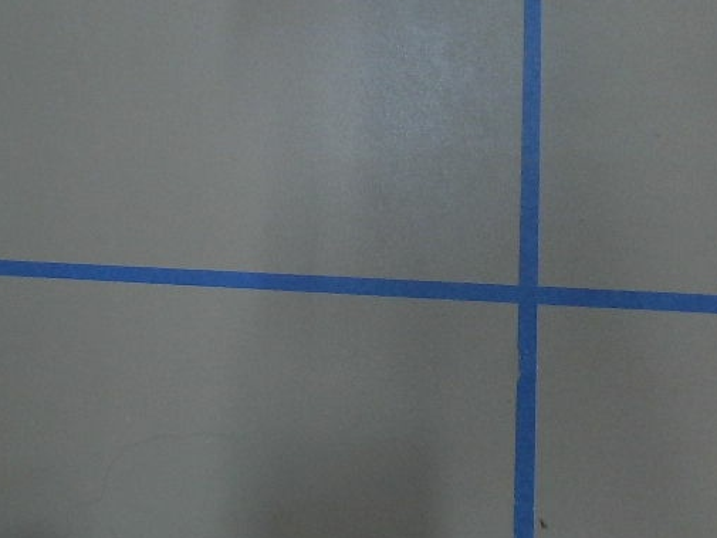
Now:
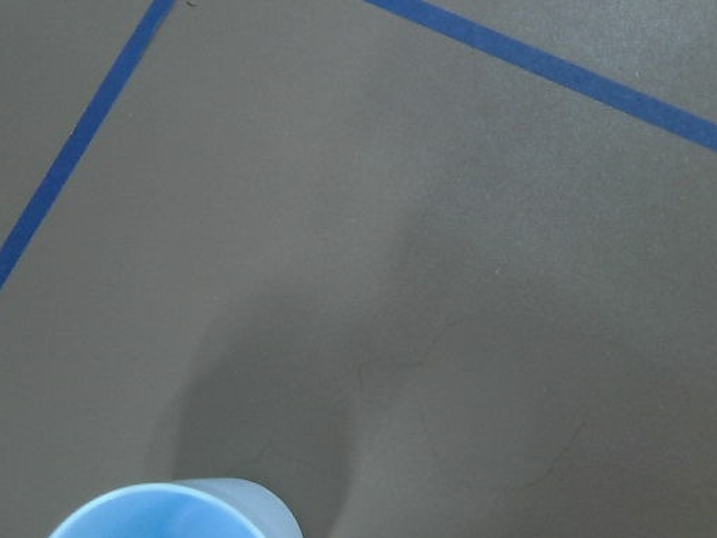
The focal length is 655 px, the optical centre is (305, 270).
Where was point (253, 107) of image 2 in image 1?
out of view
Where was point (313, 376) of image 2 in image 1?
[39, 536]
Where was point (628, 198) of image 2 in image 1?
[189, 338]
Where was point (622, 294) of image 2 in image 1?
[204, 401]
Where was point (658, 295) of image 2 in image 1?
[225, 393]
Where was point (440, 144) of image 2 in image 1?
[70, 350]
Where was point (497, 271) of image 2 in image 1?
[128, 418]
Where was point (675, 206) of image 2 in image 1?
[217, 332]
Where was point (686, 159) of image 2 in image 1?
[214, 300]
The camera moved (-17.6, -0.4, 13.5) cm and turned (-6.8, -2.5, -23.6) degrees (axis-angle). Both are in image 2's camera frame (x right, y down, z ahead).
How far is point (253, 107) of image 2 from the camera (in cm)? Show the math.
Match in image 1: out of view, so can't triangulate
Estimated depth: about 27.5 cm
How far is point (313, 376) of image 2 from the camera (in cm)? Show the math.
Match in image 1: (39, 536)
Lens distortion: small
Corrected for the turn = (39, 536) rotated by (6.8, 2.5, 23.6) degrees = (14, 332)
Parallax in x = 14 - 313 = -299 px
Pixels from centre = 14 - 305 = -291 px
Depth = (focal length * move right - pixels from centre * move ahead) / parallax = (655 * (-17.6) - (-291) * 13.5) / (-299) = (-11528 - (-3928.5)) / (-299) = -7599.5 / (-299) = 25.4 cm
